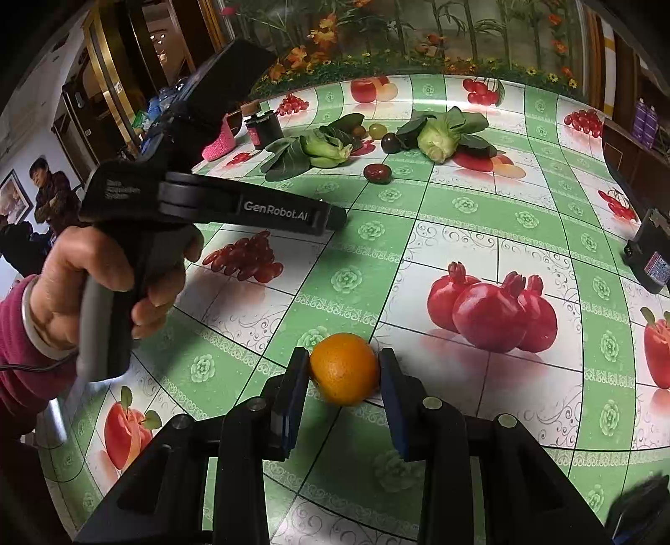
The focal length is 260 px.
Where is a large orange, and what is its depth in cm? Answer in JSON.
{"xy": [343, 362], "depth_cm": 10.5}
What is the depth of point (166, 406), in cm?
13.5
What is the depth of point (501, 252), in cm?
15.9
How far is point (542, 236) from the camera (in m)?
0.159
